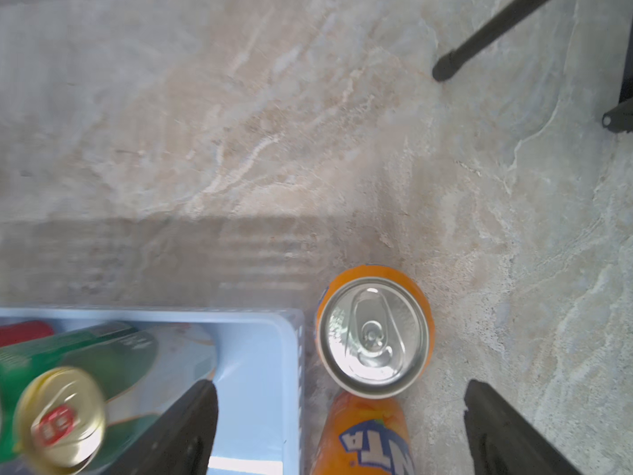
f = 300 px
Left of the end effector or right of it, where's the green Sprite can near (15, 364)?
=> left
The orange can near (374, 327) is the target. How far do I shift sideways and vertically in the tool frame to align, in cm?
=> right: 1.7 and down: 2.2
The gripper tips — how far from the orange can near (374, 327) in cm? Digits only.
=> 5.7
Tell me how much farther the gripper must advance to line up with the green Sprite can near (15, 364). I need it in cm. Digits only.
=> 6.7
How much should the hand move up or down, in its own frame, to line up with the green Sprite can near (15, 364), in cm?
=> down: 7.0
